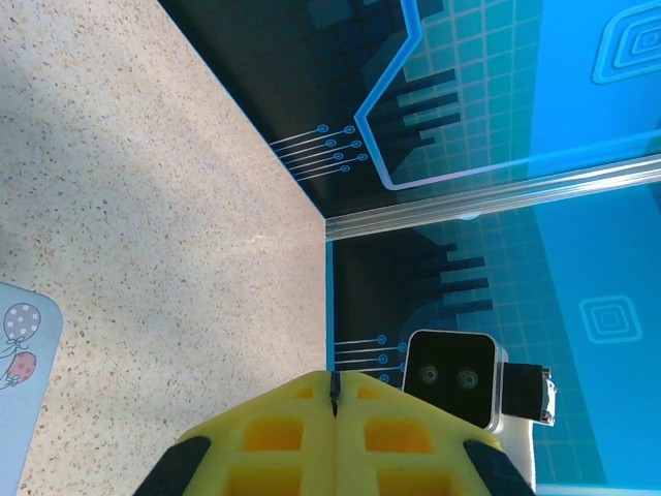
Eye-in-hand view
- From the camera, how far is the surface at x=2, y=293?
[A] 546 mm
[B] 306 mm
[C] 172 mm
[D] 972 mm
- [C]
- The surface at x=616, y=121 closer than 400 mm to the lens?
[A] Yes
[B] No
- [B]
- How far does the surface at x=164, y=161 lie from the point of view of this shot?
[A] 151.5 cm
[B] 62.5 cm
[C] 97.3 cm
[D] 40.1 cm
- [D]
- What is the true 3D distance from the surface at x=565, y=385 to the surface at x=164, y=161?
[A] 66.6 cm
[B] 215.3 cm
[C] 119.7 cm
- [A]
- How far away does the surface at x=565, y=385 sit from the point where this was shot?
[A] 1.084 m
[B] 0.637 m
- [B]
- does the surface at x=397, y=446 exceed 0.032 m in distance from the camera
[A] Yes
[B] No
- [A]
